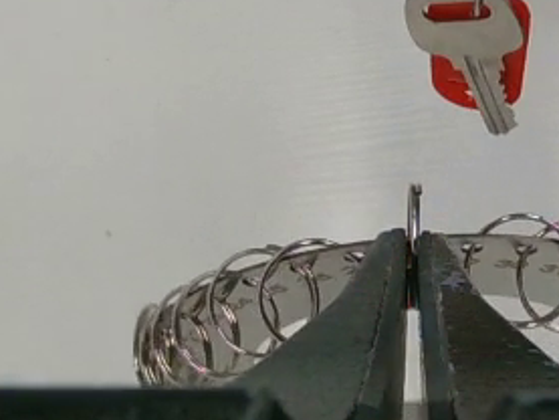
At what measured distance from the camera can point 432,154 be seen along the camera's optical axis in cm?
38.7

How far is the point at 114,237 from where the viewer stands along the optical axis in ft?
1.292

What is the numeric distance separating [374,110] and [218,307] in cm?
24.4

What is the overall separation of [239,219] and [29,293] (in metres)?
0.099

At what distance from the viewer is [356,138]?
1.304 ft

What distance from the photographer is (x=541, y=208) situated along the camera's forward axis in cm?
36.6

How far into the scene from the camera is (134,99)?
427 millimetres

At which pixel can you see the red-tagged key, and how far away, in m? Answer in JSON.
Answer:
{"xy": [473, 51], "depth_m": 0.173}

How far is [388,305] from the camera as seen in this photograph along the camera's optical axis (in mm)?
107

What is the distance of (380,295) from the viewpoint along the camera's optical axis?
0.361 feet

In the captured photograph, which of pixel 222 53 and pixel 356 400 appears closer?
pixel 356 400

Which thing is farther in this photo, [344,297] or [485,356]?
[344,297]

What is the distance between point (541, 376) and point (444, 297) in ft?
0.095

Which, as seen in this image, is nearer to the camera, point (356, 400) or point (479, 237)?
point (356, 400)

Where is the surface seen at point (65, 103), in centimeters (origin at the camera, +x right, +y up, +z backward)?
(-10.8, 5.5, -43.1)

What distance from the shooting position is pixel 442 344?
0.091m

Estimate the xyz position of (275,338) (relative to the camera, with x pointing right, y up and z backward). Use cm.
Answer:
(0.0, -2.8, -17.7)

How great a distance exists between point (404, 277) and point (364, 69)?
30.4cm
